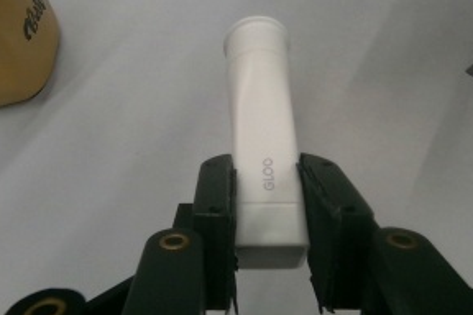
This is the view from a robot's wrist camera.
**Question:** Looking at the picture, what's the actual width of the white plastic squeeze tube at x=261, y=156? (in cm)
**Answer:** approximately 1.6 cm

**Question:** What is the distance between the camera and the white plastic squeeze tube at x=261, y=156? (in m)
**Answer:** approximately 0.090 m

